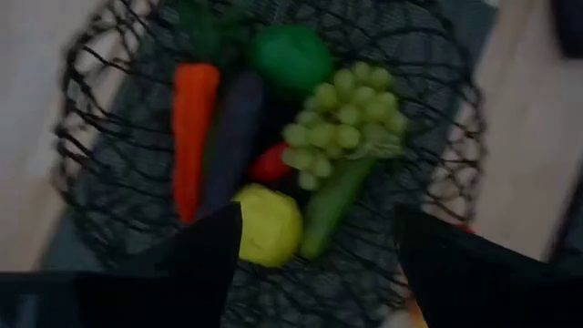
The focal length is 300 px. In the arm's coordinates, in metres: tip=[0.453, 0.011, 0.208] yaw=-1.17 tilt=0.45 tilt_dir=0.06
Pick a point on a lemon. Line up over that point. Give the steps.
Lemon: pixel (269, 223)
Going straight down, the gripper lands at: (280, 202)
Offset right in the image ≈ -0.010 m
Offset up in the image ≈ -0.018 m
Image right, in the arm's axes = (cos(yaw), sin(yaw)) = (cos(-1.17), sin(-1.17)) = (0.390, -0.921)
Image up, in the arm's axes = (-sin(yaw), cos(yaw)) = (0.921, 0.390)
Move = offset right · image right + offset up · image up = -0.010 · (0.390, -0.921) + (-0.018) · (0.921, 0.390) = (-0.020, 0.002) m
Goal = tip + move = (0.453, 0.011) + (-0.020, 0.002) = (0.433, 0.013) m
Distance to move = √((-0.020)² + 0.002²) = 0.02010 m
Lined up before the move (within 0.02 m)? 0.02010 ≥ 0.02, so no
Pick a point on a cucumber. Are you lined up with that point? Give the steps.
Cucumber: pixel (331, 202)
Going straight down, the gripper lands at: (280, 202)
Offset right in the image ≈ 0.050 m
Offset up in the image ≈ -0.002 m
Image right, in the arm's axes = (cos(yaw), sin(yaw)) = (cos(-1.17), sin(-1.17)) = (0.390, -0.921)
Image up, in the arm's axes = (-sin(yaw), cos(yaw)) = (0.921, 0.390)
Move = offset right · image right + offset up · image up = 0.050 · (0.390, -0.921) + (-0.002) · (0.921, 0.390) = (0.018, -0.047) m
Goal = tip + move = (0.453, 0.011) + (0.018, -0.047) = (0.471, -0.036) m
Distance to move = √(0.018² + (-0.047)²) = 0.050 m
Lined up (within 0.02 m)? 0.050 ≥ 0.02, so no
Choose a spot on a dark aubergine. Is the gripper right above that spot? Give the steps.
Dark aubergine: pixel (232, 137)
Going straight down, the gripper lands at: (280, 202)
Offset right in the image ≈ -0.039 m
Offset up in the image ≈ 0.054 m
Image right, in the arm's axes = (cos(yaw), sin(yaw)) = (cos(-1.17), sin(-1.17)) = (0.390, -0.921)
Image up, in the arm's axes = (-sin(yaw), cos(yaw)) = (0.921, 0.390)
Move = offset right · image right + offset up · image up = -0.039 · (0.390, -0.921) + 0.054 · (0.921, 0.390) = (0.035, 0.057) m
Goal = tip + move = (0.453, 0.011) + (0.035, 0.057) = (0.488, 0.068) m
Distance to move = √(0.035² + 0.057²) = 0.067 m
Lined up (within 0.02 m)? 0.067 ≥ 0.02, so no
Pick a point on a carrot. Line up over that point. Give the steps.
Carrot: pixel (193, 128)
Going straight down, the gripper lands at: (280, 202)
Offset right in the image ≈ -0.072 m
Offset up in the image ≈ 0.062 m
Image right, in the arm's axes = (cos(yaw), sin(yaw)) = (cos(-1.17), sin(-1.17)) = (0.390, -0.921)
Image up, in the arm's axes = (-sin(yaw), cos(yaw)) = (0.921, 0.390)
Move = offset right · image right + offset up · image up = -0.072 · (0.390, -0.921) + 0.062 · (0.921, 0.390) = (0.029, 0.090) m
Goal = tip + move = (0.453, 0.011) + (0.029, 0.090) = (0.482, 0.101) m
Distance to move = √(0.029² + 0.090²) = 0.095 m
Lined up before the move (within 0.02 m)? 0.095 ≥ 0.02, so no
